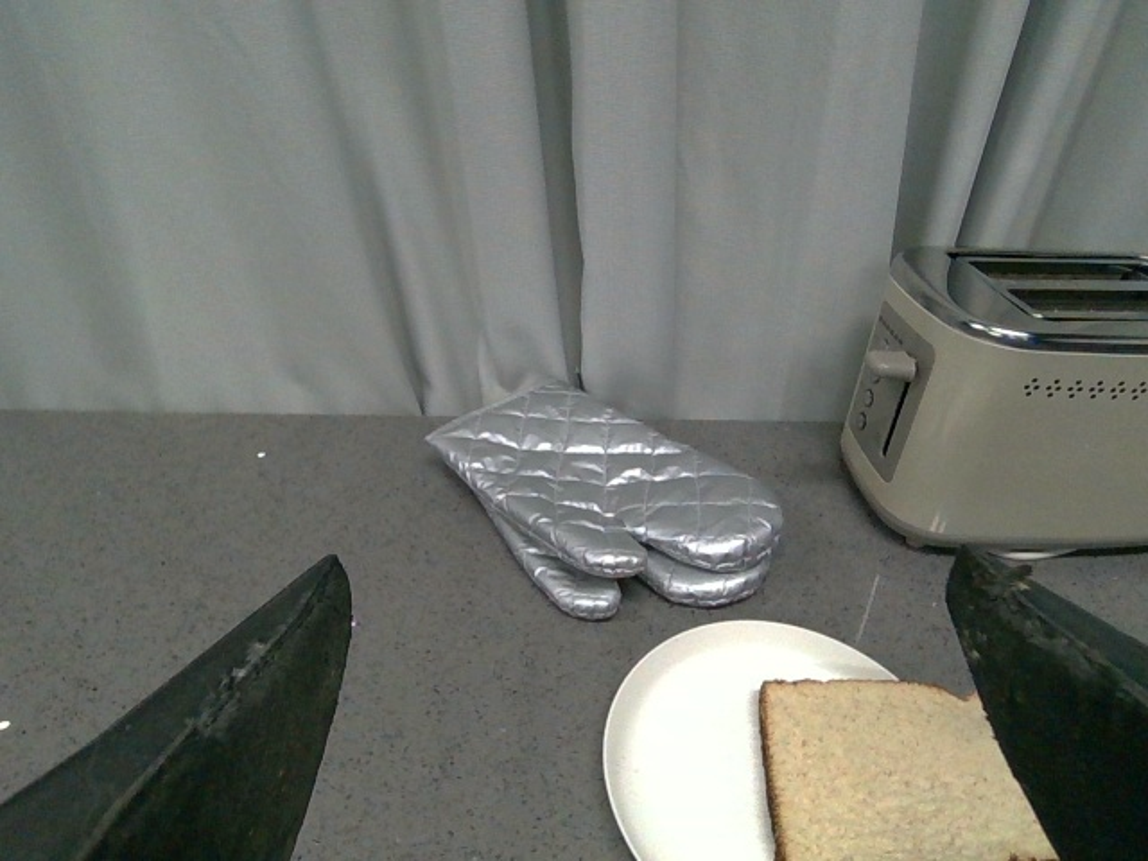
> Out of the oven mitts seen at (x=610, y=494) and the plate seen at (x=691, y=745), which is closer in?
the plate
